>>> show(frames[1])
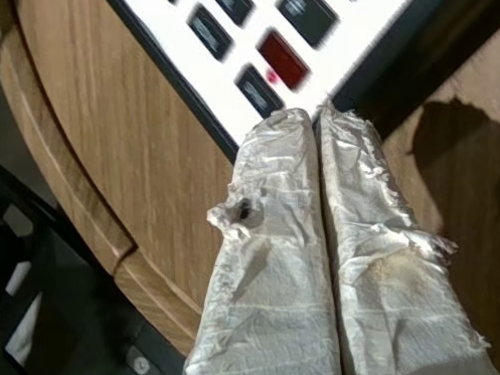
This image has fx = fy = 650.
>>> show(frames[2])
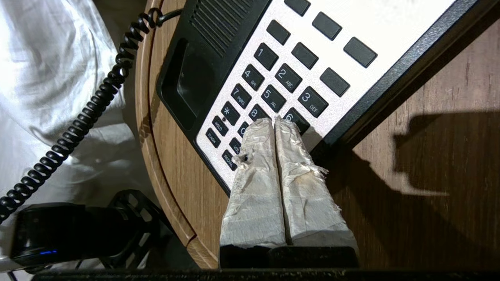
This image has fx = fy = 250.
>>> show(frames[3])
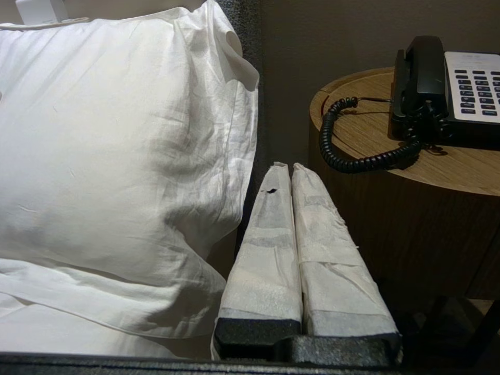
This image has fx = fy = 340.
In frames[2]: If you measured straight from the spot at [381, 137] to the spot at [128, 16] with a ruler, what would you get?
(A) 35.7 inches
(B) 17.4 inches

B

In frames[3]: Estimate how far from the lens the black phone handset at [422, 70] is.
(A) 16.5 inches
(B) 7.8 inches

A

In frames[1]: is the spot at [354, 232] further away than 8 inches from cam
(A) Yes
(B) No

B

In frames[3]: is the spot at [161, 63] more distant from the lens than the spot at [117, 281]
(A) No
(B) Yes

B

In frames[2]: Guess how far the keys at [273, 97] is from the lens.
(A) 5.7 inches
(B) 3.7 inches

A

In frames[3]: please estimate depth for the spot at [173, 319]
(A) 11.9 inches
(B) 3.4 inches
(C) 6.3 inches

A

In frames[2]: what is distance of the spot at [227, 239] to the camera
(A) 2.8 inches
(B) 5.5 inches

A

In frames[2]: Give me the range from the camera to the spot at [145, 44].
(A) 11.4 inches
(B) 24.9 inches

A

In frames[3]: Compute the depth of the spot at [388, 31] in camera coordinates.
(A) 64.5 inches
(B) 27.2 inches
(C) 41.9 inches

B

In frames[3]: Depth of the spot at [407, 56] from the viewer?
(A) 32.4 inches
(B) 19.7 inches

B

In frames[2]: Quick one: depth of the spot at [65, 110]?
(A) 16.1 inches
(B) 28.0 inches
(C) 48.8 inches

A

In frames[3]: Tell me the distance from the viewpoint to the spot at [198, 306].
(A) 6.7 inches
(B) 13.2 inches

B

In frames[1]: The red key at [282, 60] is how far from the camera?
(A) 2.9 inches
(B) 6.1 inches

B

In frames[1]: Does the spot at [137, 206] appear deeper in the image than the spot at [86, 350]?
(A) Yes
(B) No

B

